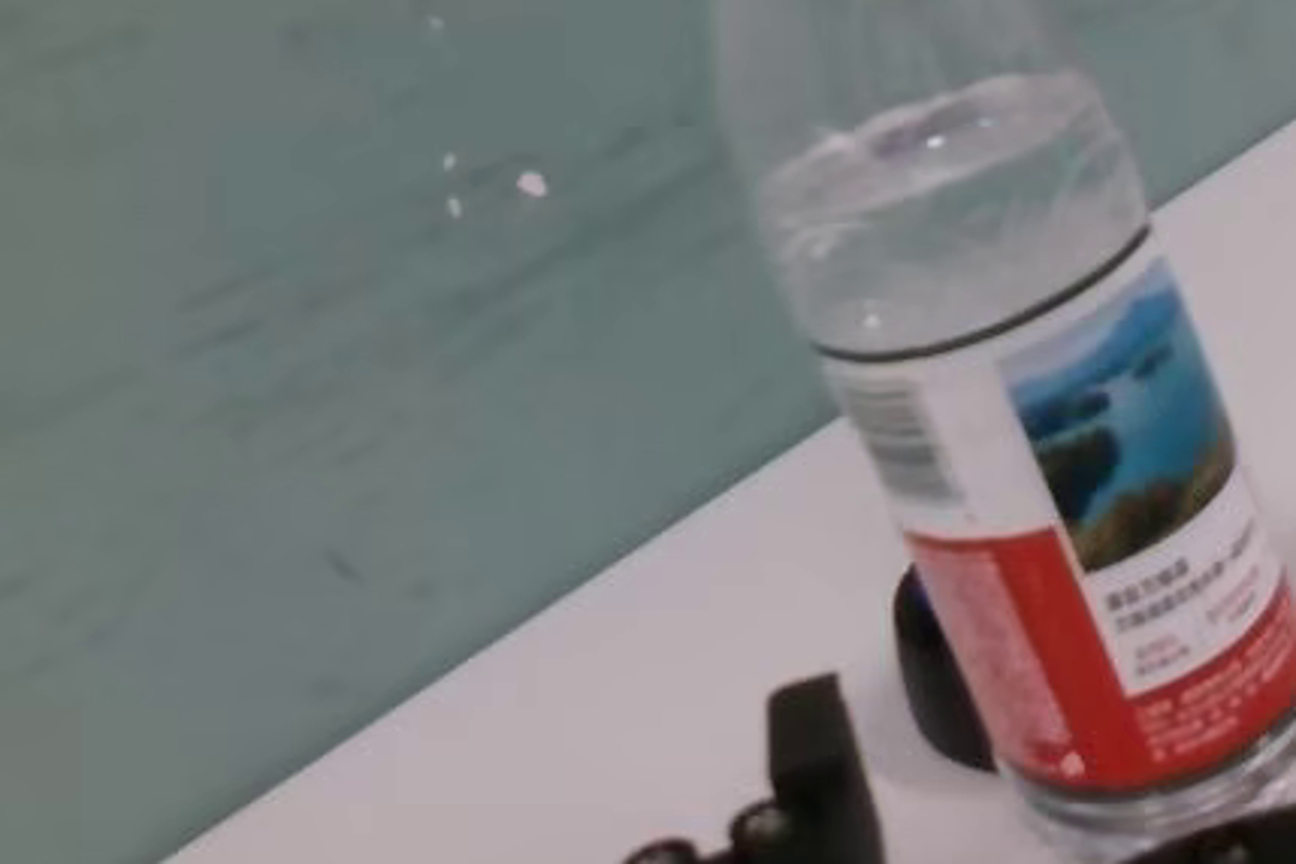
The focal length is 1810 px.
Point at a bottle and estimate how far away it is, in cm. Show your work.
Location: (950, 209)
Edges: (808, 335), (1145, 209)
Size in the image = √((1145 − 808)² + (335 − 209)²) = 360 px
True size ≈ 6.0 cm
Depth = focal length × true size ÷ size in the image = 1810 × 6.0 ÷ 360 = 30.2 cm
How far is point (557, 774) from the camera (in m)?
0.48
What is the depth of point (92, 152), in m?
0.51
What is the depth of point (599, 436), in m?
0.60
